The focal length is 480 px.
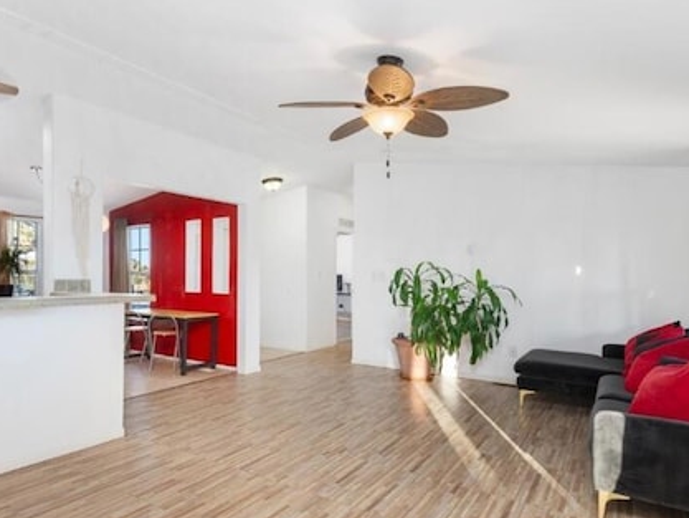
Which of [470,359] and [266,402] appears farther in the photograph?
[470,359]

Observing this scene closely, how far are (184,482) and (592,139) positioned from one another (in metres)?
4.51

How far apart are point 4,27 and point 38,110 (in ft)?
5.38

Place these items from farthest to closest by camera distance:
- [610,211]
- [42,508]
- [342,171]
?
[342,171], [610,211], [42,508]

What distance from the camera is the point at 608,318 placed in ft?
18.8

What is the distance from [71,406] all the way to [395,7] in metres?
3.29

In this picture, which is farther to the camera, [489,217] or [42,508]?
[489,217]

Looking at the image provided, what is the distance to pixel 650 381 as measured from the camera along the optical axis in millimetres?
2976

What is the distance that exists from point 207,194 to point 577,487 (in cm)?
434

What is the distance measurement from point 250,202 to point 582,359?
406cm

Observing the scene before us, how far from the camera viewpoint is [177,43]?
9.80 feet

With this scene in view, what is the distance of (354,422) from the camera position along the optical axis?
4.16 meters

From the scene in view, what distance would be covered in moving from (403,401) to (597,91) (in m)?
3.18

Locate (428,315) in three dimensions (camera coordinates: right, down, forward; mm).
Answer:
(982, 677, 5787)

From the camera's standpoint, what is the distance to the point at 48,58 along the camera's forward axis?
3180mm

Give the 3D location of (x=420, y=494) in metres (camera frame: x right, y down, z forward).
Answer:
(0.44, 1.40, 2.86)

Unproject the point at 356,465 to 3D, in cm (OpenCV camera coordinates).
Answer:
(7, 141, 322)

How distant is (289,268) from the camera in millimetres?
7826

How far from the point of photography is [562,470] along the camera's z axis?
3293mm

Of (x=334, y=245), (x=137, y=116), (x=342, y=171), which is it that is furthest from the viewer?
(x=334, y=245)

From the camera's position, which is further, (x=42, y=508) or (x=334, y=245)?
(x=334, y=245)

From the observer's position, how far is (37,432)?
3.03 meters

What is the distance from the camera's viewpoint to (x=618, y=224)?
18.9 feet
